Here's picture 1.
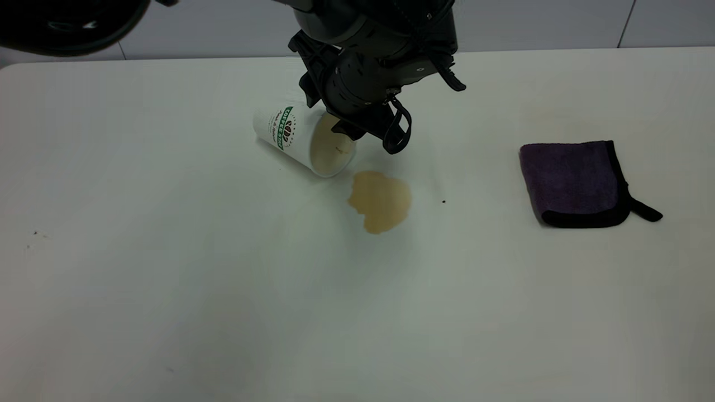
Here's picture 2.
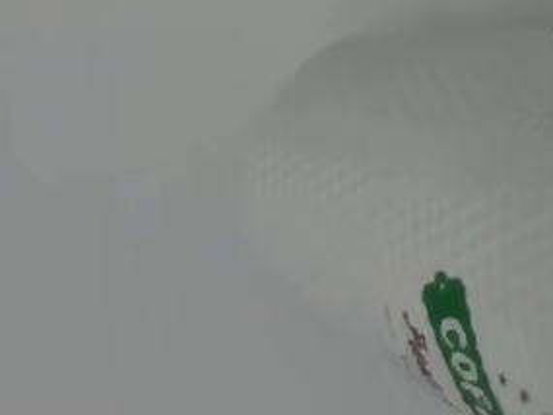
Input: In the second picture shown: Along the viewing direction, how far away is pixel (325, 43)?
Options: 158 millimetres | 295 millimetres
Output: 295 millimetres
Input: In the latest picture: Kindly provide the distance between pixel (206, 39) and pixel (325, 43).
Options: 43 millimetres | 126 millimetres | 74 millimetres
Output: 43 millimetres
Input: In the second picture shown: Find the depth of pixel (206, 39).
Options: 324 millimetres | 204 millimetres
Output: 324 millimetres
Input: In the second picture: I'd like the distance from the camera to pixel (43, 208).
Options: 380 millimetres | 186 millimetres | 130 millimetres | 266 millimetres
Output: 380 millimetres
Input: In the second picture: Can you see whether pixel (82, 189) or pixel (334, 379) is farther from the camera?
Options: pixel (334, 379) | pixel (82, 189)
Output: pixel (82, 189)
